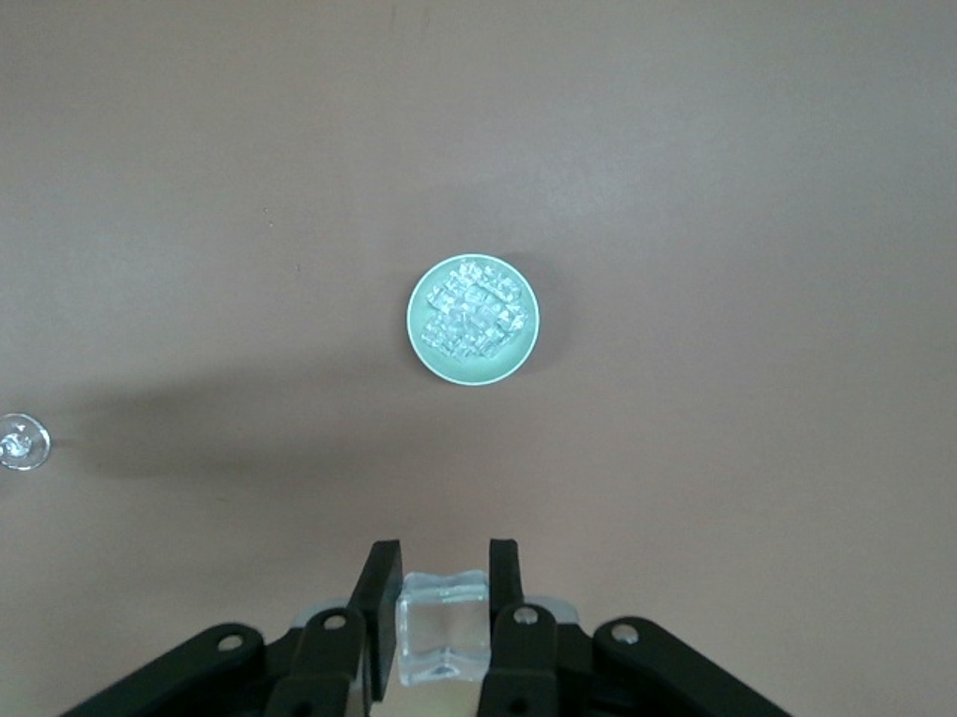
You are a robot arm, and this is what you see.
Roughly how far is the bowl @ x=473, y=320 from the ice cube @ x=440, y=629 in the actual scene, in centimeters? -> 47.2 centimeters.
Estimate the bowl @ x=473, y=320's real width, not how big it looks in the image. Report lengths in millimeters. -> 136 millimeters.
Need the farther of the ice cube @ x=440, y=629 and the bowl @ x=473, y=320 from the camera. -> The bowl.
